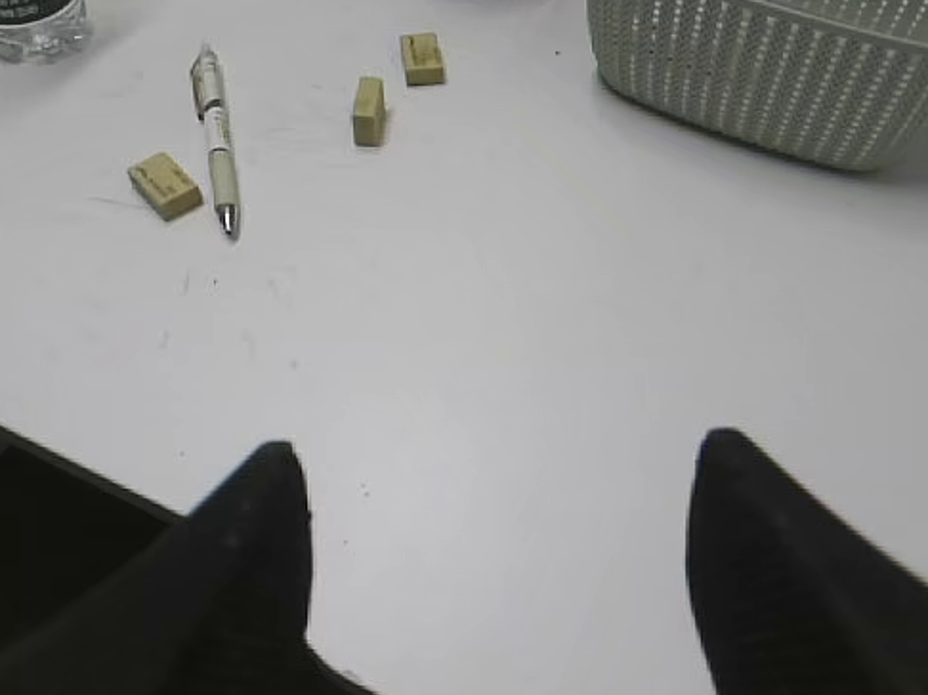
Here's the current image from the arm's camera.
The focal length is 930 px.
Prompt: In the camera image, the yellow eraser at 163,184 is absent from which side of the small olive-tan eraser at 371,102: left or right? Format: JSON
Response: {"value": "right"}

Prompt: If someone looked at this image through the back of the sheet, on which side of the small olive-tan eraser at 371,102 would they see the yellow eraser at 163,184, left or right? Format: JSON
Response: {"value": "right"}

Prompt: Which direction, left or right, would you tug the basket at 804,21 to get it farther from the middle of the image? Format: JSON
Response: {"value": "right"}

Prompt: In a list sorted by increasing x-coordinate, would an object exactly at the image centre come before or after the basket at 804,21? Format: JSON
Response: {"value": "before"}

